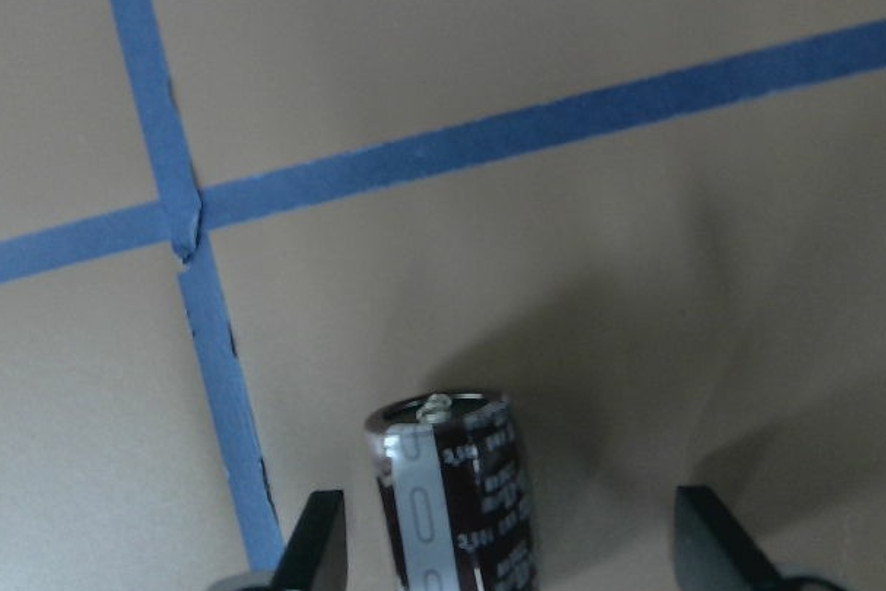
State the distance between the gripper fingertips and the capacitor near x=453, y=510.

approx. 4.0 centimetres

